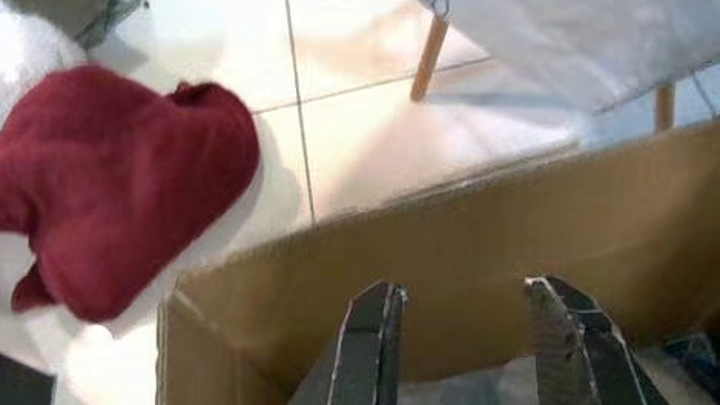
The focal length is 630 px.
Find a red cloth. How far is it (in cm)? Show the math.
Position in the image: (105, 169)
Endpoints: (24, 99), (175, 255)
Size in pixels = √((175 − 24)² + (255 − 99)²) = 217 px
Physical size ≈ 25.1 cm
Distance from the camera = focal length × physical size ÷ size in pixels = 630 × 25.1 ÷ 217 = 72.9 cm
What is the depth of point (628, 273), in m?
0.438
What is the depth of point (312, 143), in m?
0.921
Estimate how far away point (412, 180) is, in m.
0.866
